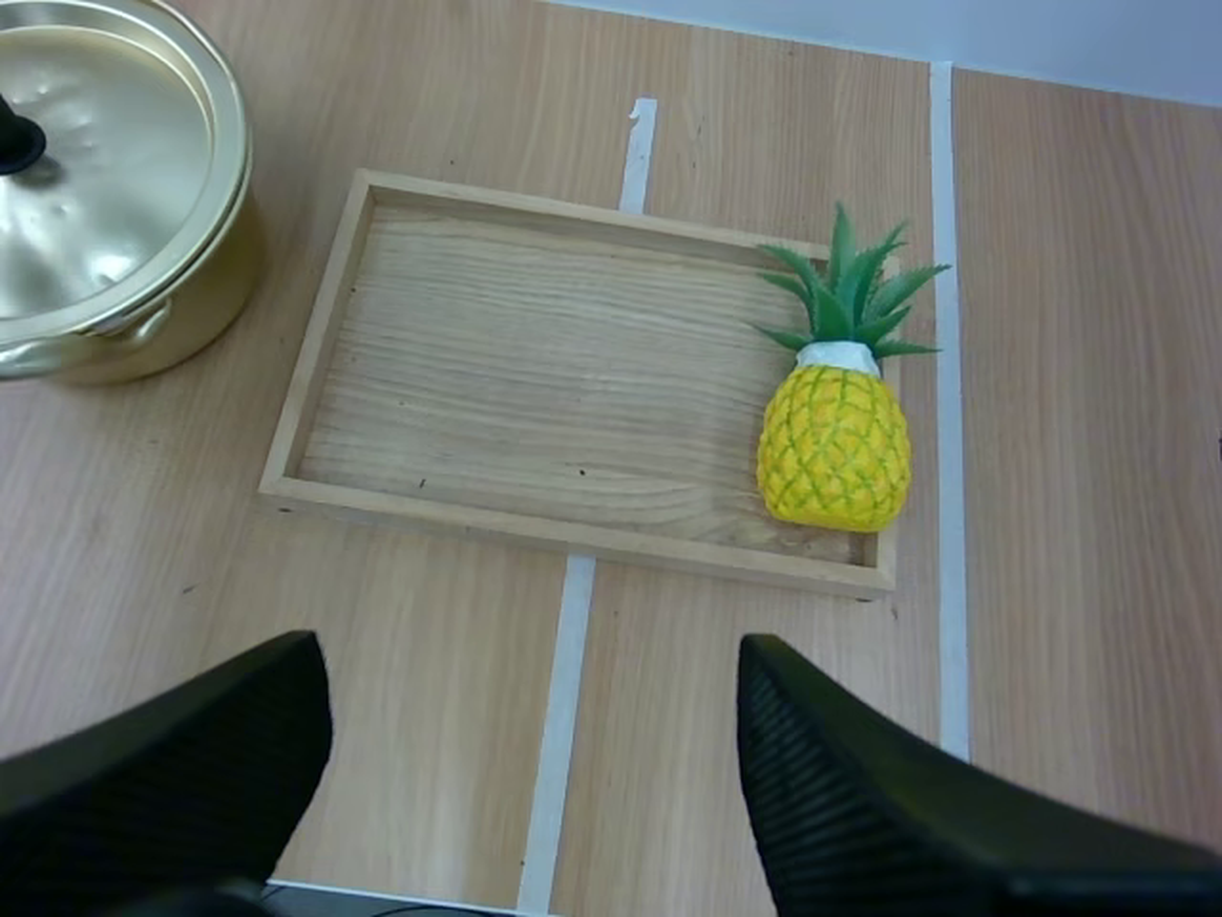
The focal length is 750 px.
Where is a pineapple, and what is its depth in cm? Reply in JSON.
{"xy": [833, 469], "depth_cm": 27.6}
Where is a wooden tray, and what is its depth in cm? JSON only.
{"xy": [531, 371], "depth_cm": 33.8}
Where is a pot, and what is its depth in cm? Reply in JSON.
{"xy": [128, 218], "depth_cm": 27.7}
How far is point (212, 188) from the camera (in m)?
0.282
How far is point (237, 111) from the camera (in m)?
0.291
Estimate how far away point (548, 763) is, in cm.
29.7
